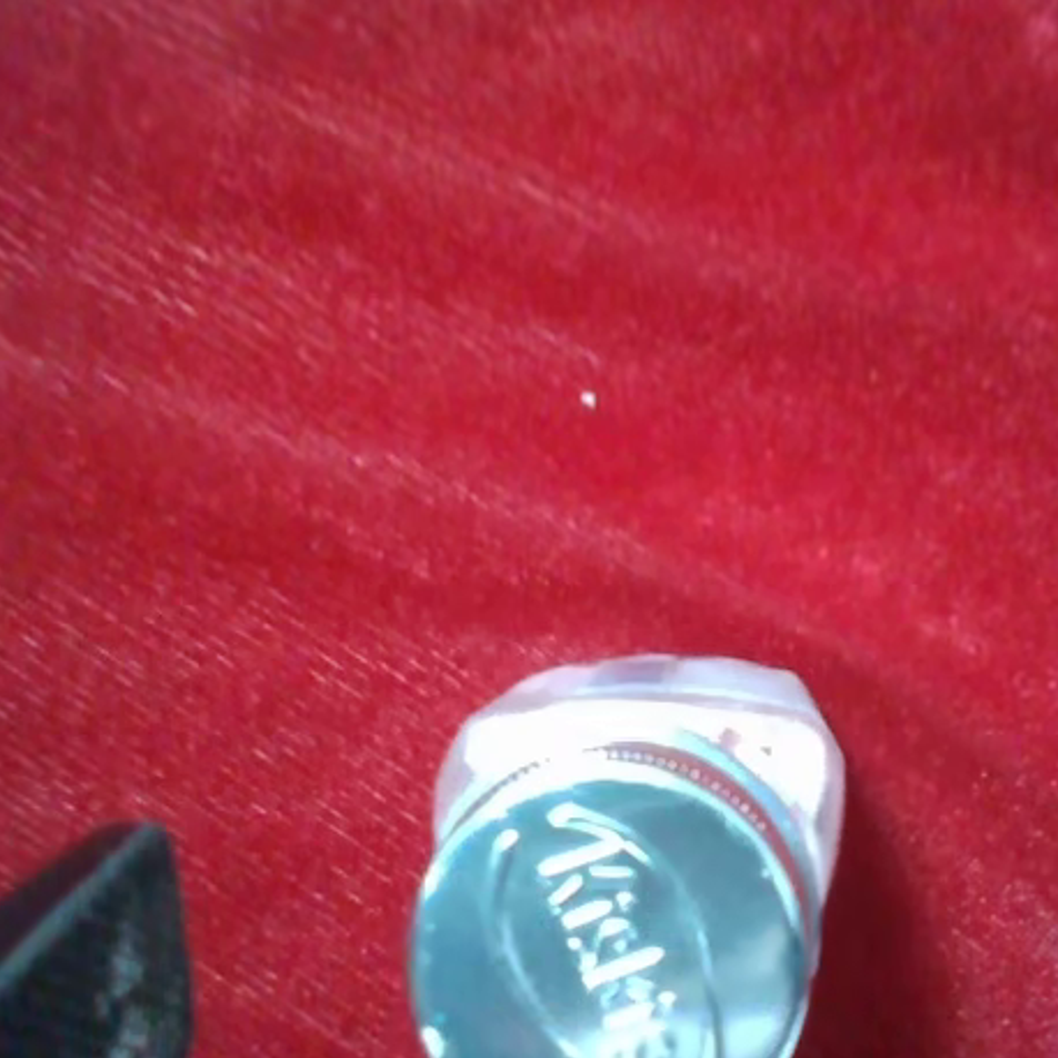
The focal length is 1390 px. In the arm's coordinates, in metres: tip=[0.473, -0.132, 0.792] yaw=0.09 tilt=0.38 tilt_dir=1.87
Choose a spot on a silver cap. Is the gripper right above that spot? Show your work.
Silver cap: pixel (613, 936)
Where the gripper would land: (695, 918)
Gap right in the image ≈ -0.006 m
Gap up in the image ≈ 0.003 m
Image right, in the arm's axes = (cos(yaw), sin(yaw)) = (cos(0.09), sin(0.09)) = (0.996, 0.090)
Image up, in the arm's axes = (-sin(yaw), cos(yaw)) = (-0.090, 0.996)
Move = gap right · image right + gap up · image up = -0.006 · (0.996, 0.090) + 0.003 · (-0.090, 0.996) = (-0.006, 0.002) m
Goal = tip + move = (0.473, -0.132) + (-0.006, 0.002) = (0.467, -0.130) m
Distance to move = √((-0.006)² + 0.002²) = 0.006 m
Lined up (within 0.02 m)? 0.006 < 0.02, so yes
